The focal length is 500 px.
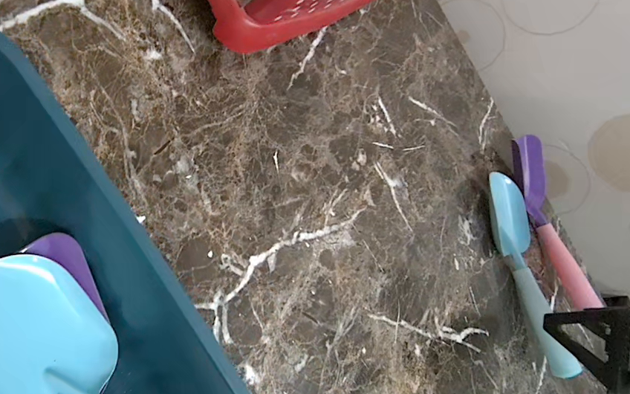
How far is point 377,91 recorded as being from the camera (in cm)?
54.1

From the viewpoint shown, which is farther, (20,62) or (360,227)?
(360,227)

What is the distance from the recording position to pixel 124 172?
305 millimetres

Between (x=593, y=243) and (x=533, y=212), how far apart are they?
202 mm

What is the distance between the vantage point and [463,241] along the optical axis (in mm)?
578

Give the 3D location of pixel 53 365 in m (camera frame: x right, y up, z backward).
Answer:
(-0.129, -0.079, -0.233)

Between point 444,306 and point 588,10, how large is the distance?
41.5cm

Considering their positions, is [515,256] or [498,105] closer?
[515,256]

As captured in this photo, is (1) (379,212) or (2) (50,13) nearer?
(2) (50,13)

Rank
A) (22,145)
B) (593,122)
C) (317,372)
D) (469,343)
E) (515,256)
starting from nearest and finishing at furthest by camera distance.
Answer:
(22,145) < (317,372) < (469,343) < (515,256) < (593,122)

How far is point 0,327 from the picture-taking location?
8.38 inches

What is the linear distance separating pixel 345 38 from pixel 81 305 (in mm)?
381

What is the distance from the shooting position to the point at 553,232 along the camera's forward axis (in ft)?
2.280

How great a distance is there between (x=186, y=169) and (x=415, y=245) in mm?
256

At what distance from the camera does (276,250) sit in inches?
15.22

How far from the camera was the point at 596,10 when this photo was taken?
694 millimetres

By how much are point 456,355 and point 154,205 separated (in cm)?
32.5

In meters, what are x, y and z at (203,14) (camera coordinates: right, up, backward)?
(-0.092, 0.140, -0.388)

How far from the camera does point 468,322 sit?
1.790 ft

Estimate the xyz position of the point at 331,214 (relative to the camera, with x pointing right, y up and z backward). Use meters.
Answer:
(0.009, -0.012, -0.442)

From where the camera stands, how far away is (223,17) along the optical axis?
0.363 meters

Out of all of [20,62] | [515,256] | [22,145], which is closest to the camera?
[20,62]

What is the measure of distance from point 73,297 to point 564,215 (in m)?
0.758
